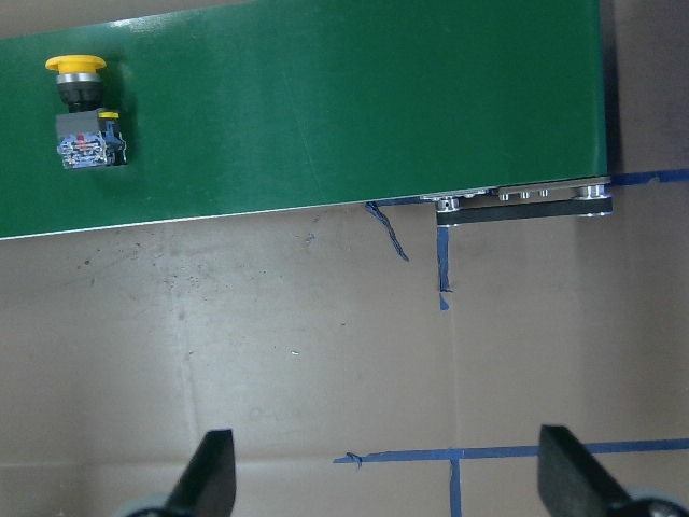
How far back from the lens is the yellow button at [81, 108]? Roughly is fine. Estimated at 37 cm.
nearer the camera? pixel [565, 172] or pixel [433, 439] It's pixel [565, 172].
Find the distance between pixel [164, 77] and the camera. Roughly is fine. Estimated at 37 cm.
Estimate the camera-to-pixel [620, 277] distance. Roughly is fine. Approximately 43 cm.
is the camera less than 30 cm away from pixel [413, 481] nope
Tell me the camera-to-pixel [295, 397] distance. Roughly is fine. It's about 47 cm away.
